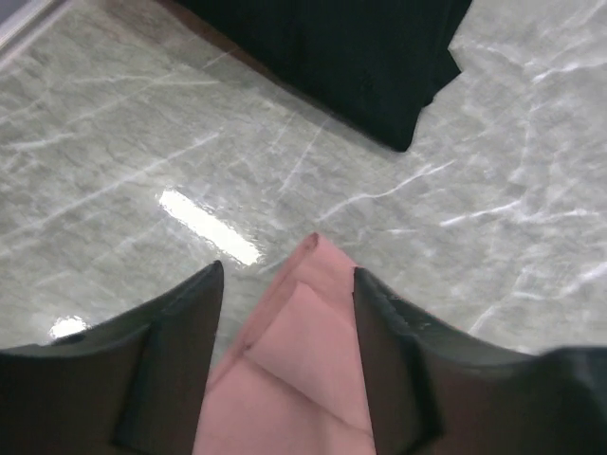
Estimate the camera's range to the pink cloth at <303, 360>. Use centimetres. roughly 24.8 centimetres
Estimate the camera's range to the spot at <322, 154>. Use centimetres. roughly 28.1 centimetres
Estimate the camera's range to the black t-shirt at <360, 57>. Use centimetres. roughly 24.8 centimetres
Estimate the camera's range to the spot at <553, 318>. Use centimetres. roughly 30.7 centimetres
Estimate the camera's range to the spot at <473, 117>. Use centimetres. roughly 32.0 centimetres
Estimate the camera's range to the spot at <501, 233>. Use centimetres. roughly 30.8 centimetres
